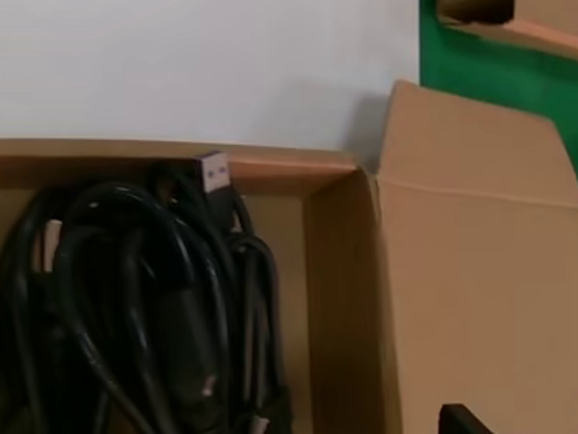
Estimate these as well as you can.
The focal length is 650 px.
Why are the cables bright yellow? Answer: They aren't yellow; they're black.
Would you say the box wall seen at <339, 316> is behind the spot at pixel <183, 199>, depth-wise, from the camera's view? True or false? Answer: True.
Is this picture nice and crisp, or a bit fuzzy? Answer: It's a bit fuzzy, with soft edges and little fine detail.
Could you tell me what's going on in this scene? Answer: An open cardboard box holds a bundle of black cables, one with a USB plug showing, and a flap is folded out to the right. Behind it is a plain white surface, with a green area and part of another cardboard item in the top right corner. A small dark object pokes in at the bottom edge.
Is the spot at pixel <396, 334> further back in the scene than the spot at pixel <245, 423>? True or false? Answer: True.
